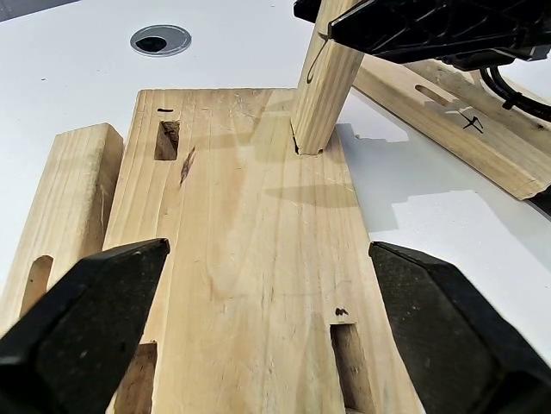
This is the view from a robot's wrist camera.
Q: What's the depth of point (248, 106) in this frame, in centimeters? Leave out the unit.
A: 19.4
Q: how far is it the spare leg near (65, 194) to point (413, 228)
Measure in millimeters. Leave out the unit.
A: 222
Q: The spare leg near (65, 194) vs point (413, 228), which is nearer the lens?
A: spare leg near (65, 194)
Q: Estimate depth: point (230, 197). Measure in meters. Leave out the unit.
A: 0.156
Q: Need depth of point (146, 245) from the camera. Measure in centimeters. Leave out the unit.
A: 8.5
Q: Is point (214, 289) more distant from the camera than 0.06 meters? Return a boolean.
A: true
